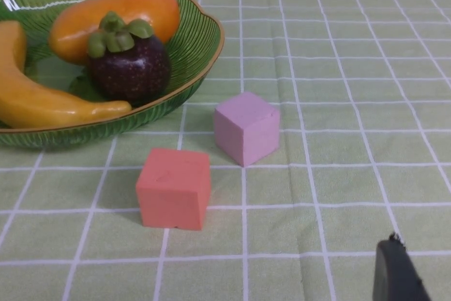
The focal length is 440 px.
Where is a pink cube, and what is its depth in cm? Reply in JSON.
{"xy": [247, 127], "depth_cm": 30.2}
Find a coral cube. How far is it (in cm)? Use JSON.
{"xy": [173, 188], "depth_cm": 25.5}
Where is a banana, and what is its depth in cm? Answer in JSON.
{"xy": [18, 90], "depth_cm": 32.2}
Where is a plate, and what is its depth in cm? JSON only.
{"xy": [192, 56], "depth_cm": 42.2}
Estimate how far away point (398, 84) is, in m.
0.421
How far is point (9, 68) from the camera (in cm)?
34.0
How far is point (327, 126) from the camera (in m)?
0.368
